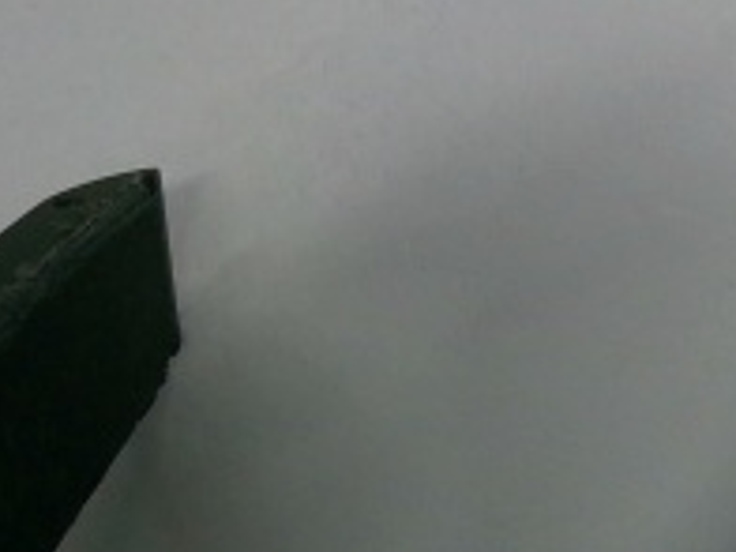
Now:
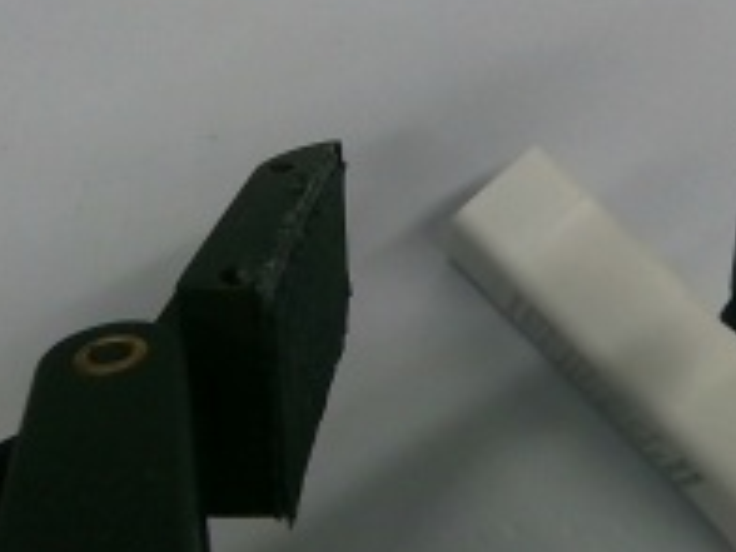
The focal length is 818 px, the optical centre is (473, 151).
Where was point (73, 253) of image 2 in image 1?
out of view
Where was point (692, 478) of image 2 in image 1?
out of view
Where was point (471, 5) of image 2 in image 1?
out of view
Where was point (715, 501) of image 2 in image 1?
out of view
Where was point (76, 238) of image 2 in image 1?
out of view
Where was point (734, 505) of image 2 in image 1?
out of view
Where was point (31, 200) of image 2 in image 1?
out of view
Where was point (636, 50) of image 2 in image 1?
out of view
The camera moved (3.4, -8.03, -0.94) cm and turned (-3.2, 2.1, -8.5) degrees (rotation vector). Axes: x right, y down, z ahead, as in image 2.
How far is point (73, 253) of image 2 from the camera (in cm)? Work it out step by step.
Same point in image 1: out of view, so can't triangulate
Depth by eye ~ 13.9 cm
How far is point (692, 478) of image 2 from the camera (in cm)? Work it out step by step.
Same point in image 1: out of view, so can't triangulate
Depth by eye ~ 12.1 cm
